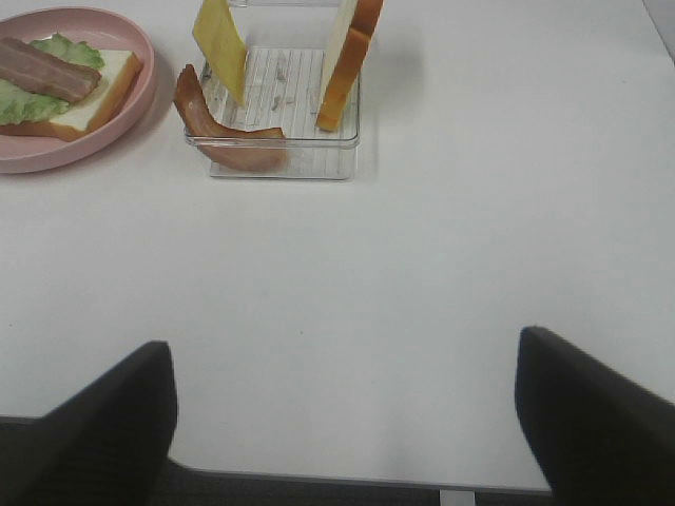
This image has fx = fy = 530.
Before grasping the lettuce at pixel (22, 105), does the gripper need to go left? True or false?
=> true
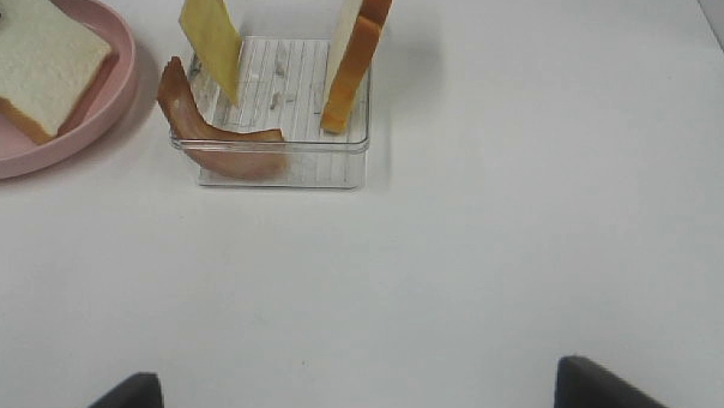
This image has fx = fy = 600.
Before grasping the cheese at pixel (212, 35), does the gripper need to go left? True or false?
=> true
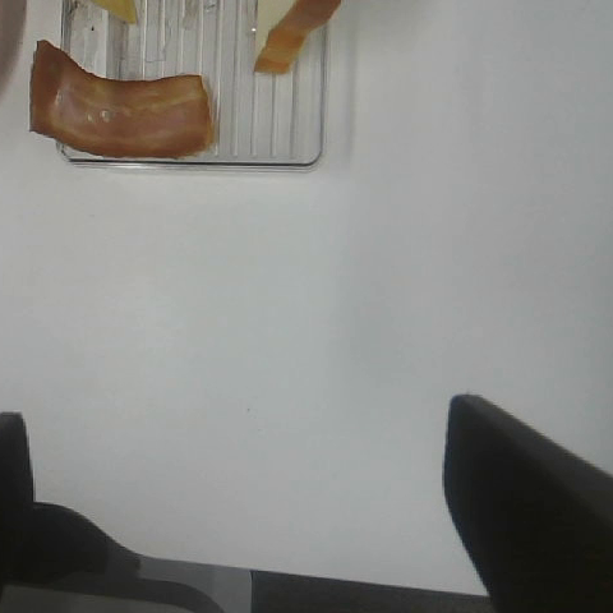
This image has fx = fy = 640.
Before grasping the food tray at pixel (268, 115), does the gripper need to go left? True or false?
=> false
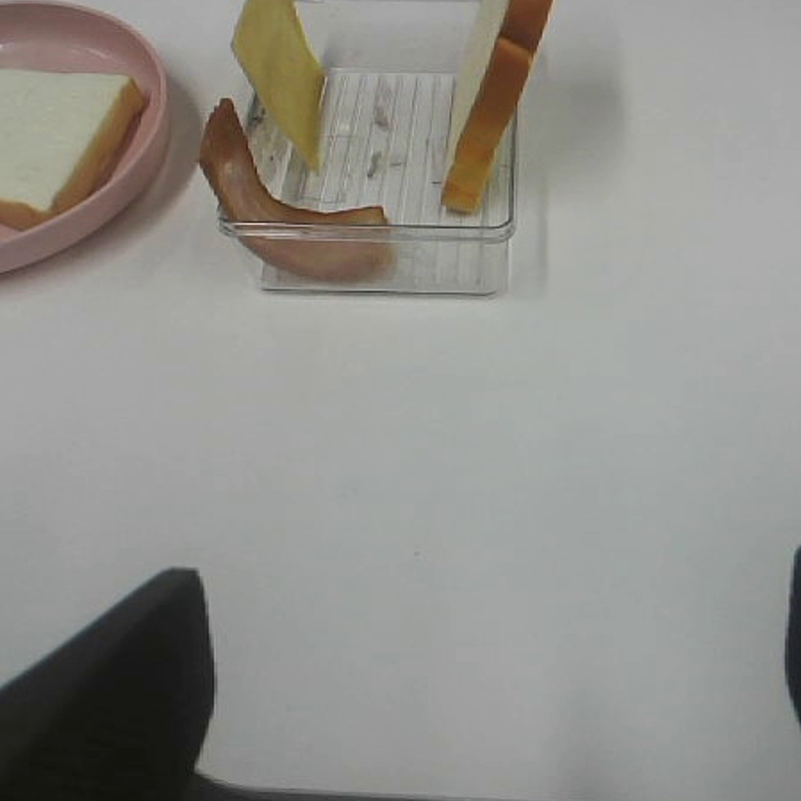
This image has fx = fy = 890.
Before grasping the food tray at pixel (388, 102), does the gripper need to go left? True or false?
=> true
